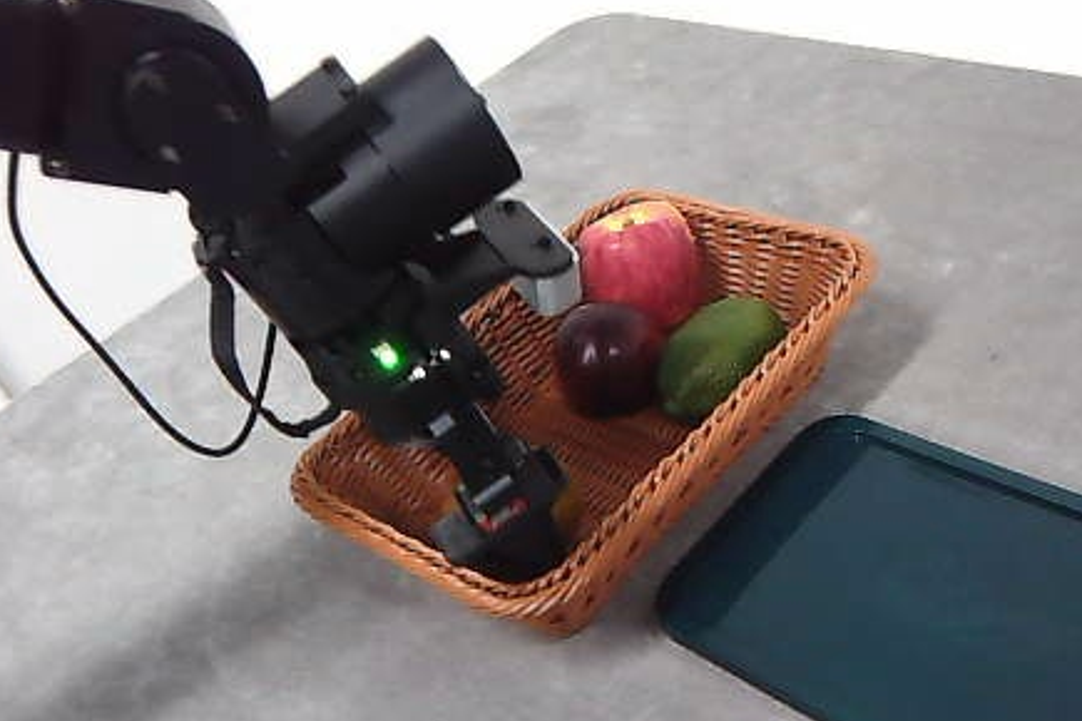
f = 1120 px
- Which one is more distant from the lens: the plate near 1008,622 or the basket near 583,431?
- The farther one is the basket.
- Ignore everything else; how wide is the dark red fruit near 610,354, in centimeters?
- 5.4 cm
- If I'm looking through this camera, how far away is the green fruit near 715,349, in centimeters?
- That's 56.5 cm.
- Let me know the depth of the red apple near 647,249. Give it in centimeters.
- It's 61.6 cm away.
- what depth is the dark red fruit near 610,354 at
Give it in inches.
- The dark red fruit near 610,354 sits about 22.9 in away.
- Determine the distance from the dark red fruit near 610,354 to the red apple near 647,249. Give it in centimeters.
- roughly 7.4 cm
